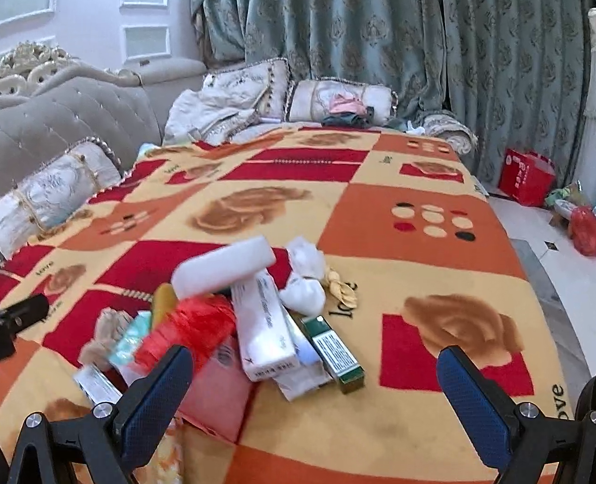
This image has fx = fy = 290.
Query: Pixel (504, 156) — depth, in cm? Round it. Just the number.
Result: 170
Query: Which one is more in the foreground, pixel (225, 374) or pixel (87, 120)?
Result: pixel (225, 374)
Query: How long would a straight line from pixel (346, 139) to pixel (87, 120) be, in cm? Round it. Just the number.
Result: 115
Query: Is pixel (346, 139) nearer the camera than pixel (223, 92), or is it the reverse?
Result: pixel (346, 139)
Query: Estimate depth: pixel (352, 377). Use cm. Round it. Just the number.
Result: 21
